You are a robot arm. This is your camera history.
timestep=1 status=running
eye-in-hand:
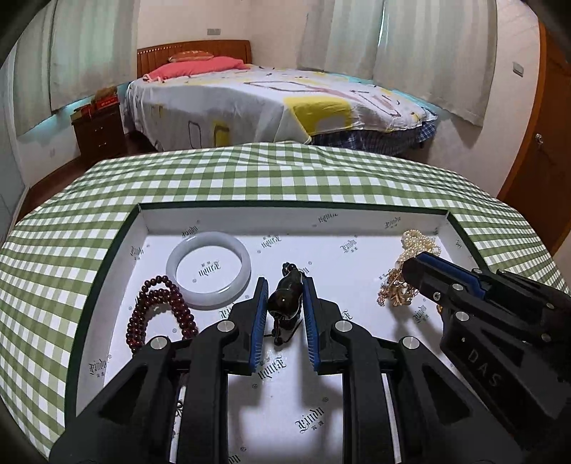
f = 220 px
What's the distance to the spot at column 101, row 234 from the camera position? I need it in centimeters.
17.9
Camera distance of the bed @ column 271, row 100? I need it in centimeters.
38.8
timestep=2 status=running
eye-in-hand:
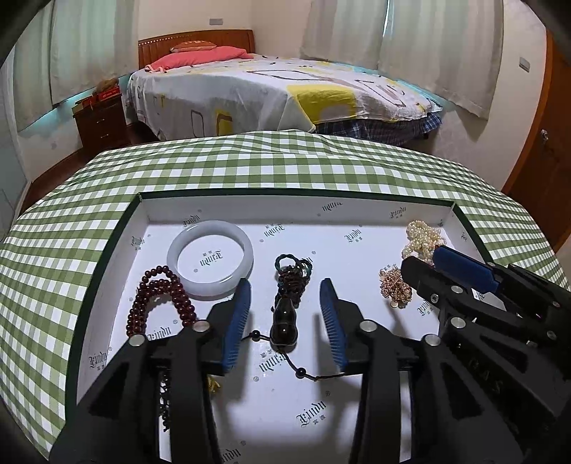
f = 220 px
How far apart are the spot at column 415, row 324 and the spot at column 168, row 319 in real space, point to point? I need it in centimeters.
17.8
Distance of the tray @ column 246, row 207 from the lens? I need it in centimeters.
18.3
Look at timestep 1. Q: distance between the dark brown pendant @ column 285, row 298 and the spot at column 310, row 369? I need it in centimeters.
5.5
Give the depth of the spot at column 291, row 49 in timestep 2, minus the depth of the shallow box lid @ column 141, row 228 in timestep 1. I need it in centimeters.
150.8
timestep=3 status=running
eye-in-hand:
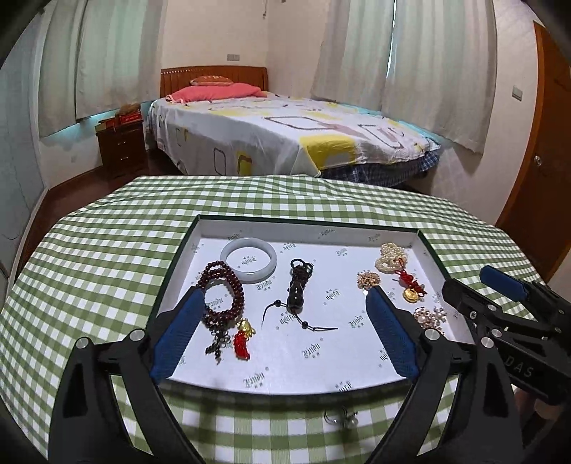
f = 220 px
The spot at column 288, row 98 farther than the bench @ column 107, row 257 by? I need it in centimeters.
169.3
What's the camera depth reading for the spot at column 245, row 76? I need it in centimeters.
214.9
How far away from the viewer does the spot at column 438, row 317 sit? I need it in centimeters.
18.3
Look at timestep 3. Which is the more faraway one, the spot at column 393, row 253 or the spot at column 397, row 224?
spot at column 397, row 224
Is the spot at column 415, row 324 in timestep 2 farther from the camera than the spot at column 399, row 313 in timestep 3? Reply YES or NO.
YES.
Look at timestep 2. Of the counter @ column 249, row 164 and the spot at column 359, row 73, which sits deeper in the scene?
spot at column 359, row 73
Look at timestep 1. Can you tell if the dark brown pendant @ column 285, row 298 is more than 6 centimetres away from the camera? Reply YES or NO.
YES.
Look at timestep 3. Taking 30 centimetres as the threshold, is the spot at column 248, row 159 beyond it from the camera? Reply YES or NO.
YES.
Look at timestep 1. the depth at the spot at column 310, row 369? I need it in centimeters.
11.7
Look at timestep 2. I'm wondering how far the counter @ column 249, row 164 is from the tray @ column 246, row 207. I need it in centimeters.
9.6
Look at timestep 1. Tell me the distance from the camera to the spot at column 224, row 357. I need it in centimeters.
6.5
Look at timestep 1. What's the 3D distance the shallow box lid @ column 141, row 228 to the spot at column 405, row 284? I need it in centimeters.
23.2
